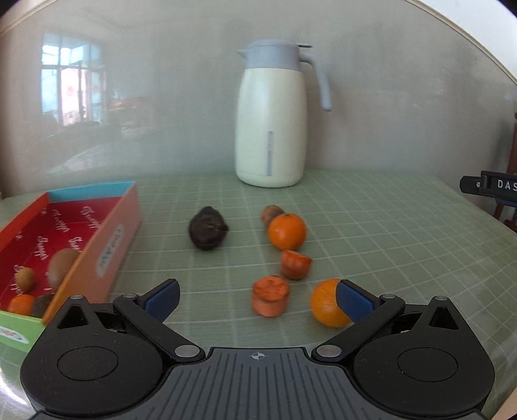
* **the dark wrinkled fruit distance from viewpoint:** 0.257 metres
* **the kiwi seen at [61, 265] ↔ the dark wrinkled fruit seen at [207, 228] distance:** 0.157 metres
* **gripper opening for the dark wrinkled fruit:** 0.045 metres
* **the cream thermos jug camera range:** 0.370 metres
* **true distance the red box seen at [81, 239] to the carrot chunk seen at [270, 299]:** 0.261 metres
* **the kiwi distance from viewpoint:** 0.153 metres
